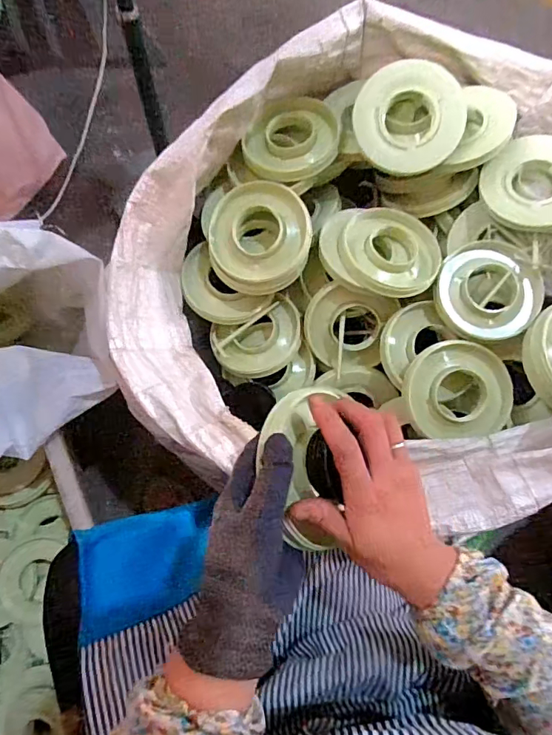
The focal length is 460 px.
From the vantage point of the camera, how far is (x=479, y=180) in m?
0.614

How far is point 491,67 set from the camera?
61.0 centimetres

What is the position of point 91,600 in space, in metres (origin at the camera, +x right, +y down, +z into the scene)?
(-0.165, 0.209, 0.415)

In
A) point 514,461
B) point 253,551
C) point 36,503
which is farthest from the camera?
point 36,503

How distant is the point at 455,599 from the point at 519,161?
1.753ft

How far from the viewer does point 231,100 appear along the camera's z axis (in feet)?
1.771

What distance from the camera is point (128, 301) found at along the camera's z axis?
1.844 ft

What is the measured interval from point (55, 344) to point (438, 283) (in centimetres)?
85.5

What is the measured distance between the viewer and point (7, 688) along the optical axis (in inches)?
27.80

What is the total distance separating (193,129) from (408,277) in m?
0.319

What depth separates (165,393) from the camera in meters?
0.534

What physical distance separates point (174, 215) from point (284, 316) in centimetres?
20.2

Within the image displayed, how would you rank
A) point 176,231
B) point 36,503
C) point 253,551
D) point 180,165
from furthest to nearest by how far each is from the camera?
point 36,503 > point 176,231 > point 180,165 > point 253,551

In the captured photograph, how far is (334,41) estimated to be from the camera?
0.580m

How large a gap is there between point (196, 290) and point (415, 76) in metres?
0.378

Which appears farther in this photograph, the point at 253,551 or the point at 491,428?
the point at 491,428

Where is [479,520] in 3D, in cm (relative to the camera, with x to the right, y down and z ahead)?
(21.0, 15.7, 47.6)

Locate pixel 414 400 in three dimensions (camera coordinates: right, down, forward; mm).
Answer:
(169, 40, 563)

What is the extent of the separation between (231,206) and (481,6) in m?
2.099

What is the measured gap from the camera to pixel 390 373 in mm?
585

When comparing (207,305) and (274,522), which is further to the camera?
(207,305)

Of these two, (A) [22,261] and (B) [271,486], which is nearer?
(B) [271,486]

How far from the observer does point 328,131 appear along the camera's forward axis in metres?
0.607
